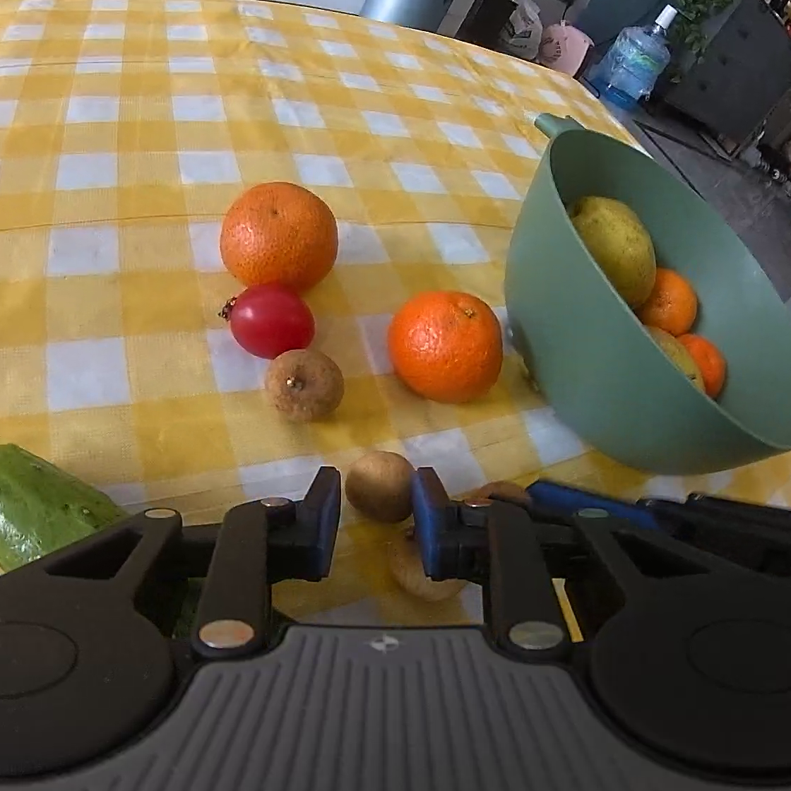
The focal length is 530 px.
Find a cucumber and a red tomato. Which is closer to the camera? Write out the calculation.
Cucumber: pixel (21, 506), depth: about 10.6 cm
Red tomato: pixel (270, 320), depth: about 18.3 cm
Compare the depths: 10.6 < 18.3
Answer: cucumber
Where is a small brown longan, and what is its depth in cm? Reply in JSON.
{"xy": [379, 484], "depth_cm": 14.6}
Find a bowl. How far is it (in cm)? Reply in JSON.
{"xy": [640, 390], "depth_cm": 17.6}
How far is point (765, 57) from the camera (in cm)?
208.0
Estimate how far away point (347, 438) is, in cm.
19.4
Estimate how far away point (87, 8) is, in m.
0.30
